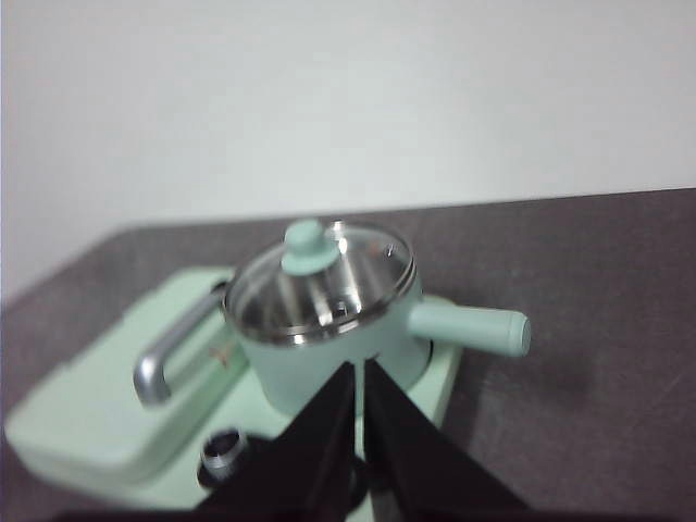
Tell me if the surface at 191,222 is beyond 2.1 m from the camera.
Nope.
